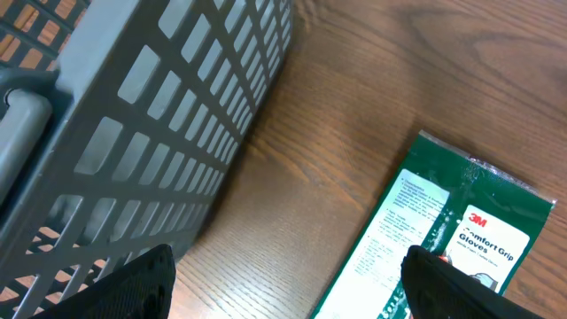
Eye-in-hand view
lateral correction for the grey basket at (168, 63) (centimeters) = left: 6
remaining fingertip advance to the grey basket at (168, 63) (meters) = 0.09
